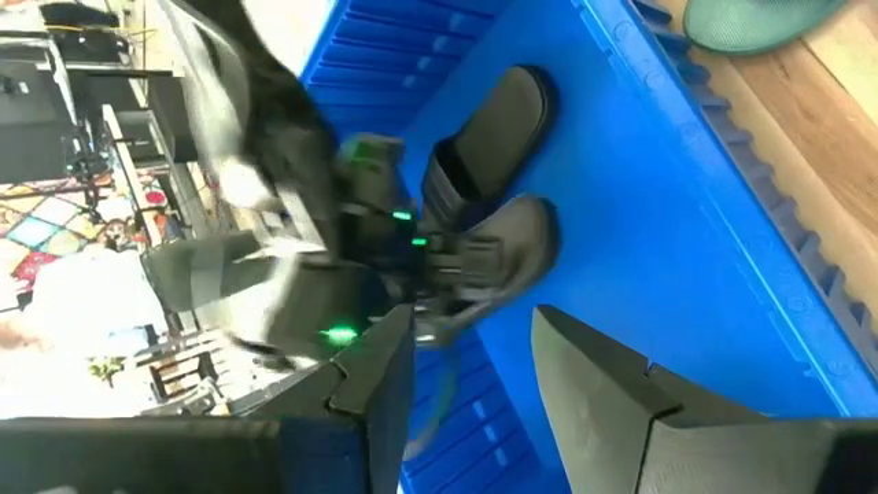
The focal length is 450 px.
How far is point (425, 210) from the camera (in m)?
0.587
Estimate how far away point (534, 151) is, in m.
0.498
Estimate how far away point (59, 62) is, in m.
3.229
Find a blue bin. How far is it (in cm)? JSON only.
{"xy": [693, 272], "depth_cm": 41.9}
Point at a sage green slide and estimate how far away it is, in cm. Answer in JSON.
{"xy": [733, 26], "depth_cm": 33.5}
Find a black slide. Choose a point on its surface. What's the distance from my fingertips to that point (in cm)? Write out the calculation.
Where the fingertips would meet: at (483, 328), depth: about 11.0 cm
Black slide: at (476, 158), depth: about 53.2 cm
Ahead = object depth - fingertip depth = 53.2 - 11.0 = 42.2 cm
Right of the fingertips: about 3.1 cm
Down from the fingertips: about -13.0 cm
Total distance = sqrt(ahead^2 + right^2 + down^2) = sqrt(42.2^2 + 3.1^2 + (-13.0)^2) = 44.3 cm
